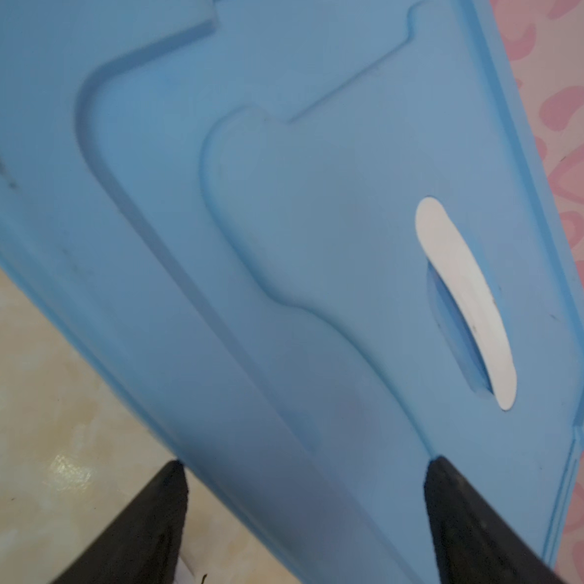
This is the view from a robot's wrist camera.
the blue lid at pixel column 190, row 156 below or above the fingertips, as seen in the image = Above.
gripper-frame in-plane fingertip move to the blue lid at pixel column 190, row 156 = Left by 2.8 cm / up by 7.7 cm.
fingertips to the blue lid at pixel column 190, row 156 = 8.7 cm.
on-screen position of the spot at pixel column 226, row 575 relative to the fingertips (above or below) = Below.
